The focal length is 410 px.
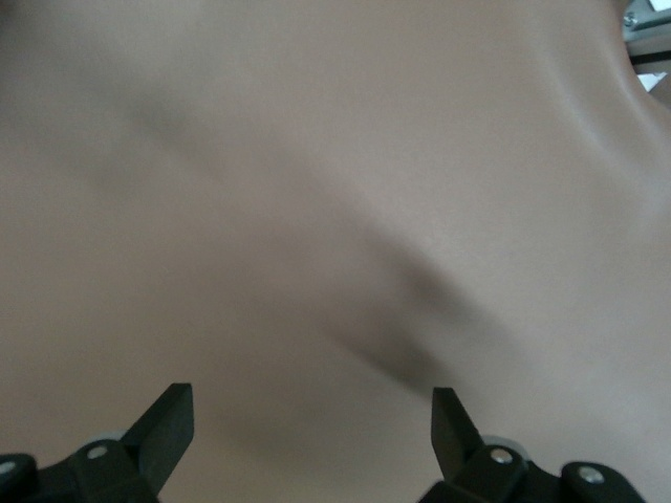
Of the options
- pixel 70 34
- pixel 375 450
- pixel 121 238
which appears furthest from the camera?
pixel 375 450

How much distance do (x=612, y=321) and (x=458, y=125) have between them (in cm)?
29.9

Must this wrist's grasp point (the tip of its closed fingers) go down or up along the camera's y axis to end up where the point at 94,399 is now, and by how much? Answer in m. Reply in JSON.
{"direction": "down", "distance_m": 0.077}

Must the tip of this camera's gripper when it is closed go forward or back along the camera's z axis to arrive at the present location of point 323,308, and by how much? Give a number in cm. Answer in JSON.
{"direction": "forward", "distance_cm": 23.8}

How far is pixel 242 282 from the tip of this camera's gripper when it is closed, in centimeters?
23.3

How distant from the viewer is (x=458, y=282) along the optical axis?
418mm

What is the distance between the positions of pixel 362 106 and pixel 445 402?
0.280m

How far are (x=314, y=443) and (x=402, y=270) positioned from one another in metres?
0.214

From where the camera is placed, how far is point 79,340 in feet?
1.215

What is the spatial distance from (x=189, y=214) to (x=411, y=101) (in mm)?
219

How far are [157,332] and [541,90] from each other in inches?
16.68

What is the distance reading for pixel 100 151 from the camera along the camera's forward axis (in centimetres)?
32.7

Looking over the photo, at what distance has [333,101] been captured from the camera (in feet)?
1.135

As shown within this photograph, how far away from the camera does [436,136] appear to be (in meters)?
0.370

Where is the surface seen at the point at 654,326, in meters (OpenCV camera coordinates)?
(0.374, 0.083, 0.477)

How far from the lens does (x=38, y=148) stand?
12.56 inches

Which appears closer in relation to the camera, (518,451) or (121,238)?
(518,451)

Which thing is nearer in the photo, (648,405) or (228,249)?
(228,249)

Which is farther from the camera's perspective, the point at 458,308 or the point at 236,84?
the point at 458,308

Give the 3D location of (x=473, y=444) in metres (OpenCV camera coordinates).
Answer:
(0.038, 0.054, 0.114)

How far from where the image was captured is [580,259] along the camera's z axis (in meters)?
0.434

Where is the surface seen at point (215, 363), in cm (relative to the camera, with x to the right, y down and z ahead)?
(-12.2, 10.6, 40.0)

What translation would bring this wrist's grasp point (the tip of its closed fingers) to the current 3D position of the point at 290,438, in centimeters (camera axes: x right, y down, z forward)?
(-4.1, 13.5, 27.2)

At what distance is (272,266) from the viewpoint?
1.249 feet

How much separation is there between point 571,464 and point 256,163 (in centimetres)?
31.1

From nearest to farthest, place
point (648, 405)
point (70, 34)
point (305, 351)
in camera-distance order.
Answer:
point (70, 34) → point (305, 351) → point (648, 405)

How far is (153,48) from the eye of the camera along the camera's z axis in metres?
0.311
